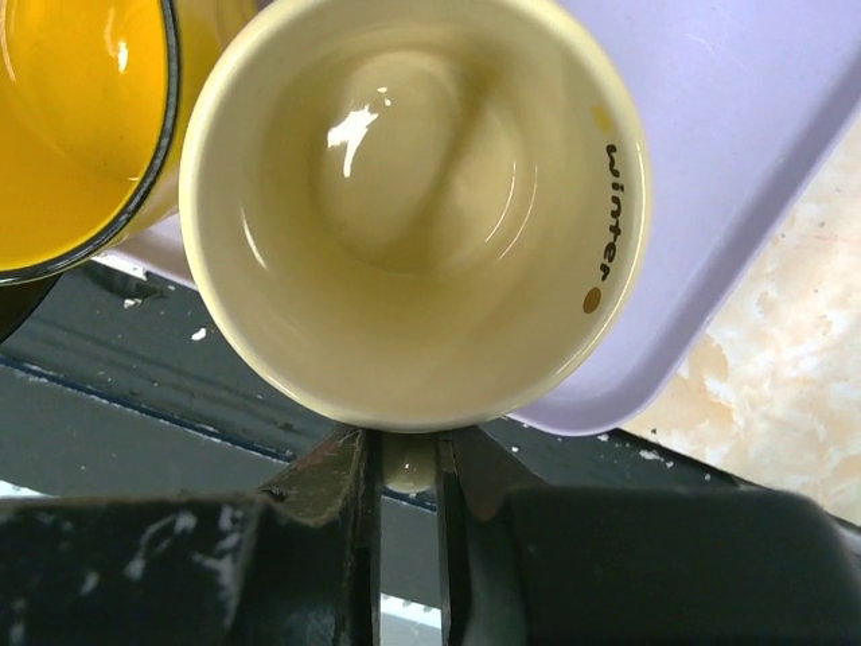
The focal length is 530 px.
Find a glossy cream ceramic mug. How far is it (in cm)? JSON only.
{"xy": [413, 175], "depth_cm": 12.7}
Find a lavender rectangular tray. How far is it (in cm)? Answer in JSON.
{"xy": [745, 86], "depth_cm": 17.2}
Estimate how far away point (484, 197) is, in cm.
12.6
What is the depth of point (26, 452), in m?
0.20
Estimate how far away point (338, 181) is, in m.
0.13
